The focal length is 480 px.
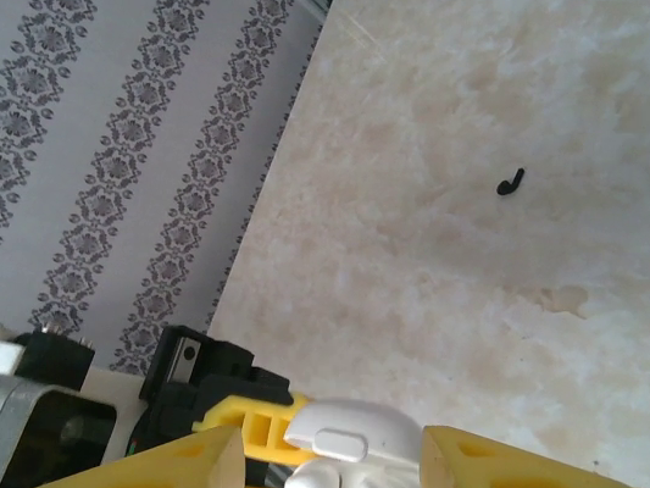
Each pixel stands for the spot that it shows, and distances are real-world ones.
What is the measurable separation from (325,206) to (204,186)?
0.249 m

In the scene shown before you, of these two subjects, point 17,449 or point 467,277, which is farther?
point 467,277

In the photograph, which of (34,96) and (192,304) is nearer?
(34,96)

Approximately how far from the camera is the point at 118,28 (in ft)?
2.257

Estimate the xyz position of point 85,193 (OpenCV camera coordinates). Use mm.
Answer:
(-344, -72, 693)

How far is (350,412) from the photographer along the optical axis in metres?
0.142

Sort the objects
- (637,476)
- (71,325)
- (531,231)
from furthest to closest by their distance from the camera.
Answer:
(71,325) → (531,231) → (637,476)

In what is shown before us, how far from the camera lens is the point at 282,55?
34.06 inches

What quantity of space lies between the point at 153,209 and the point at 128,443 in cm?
61.5

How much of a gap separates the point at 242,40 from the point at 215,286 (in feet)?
1.370

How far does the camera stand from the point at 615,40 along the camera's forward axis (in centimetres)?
45.2

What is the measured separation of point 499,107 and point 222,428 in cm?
51.2

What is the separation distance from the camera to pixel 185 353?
0.690 ft

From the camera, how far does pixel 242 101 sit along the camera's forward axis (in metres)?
0.829

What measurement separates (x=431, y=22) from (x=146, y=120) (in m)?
0.431

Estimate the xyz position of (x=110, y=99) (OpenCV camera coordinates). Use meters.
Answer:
(-0.307, -0.207, 0.696)

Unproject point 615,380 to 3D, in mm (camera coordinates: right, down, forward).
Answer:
(224, 105, 361)

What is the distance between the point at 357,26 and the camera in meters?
0.756

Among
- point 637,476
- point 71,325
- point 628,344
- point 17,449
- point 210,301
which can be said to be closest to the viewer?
point 17,449

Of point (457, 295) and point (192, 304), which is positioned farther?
point (192, 304)

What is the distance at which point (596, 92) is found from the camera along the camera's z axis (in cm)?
44.9

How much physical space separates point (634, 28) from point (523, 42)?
10.9cm

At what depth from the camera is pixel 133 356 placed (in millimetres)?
775
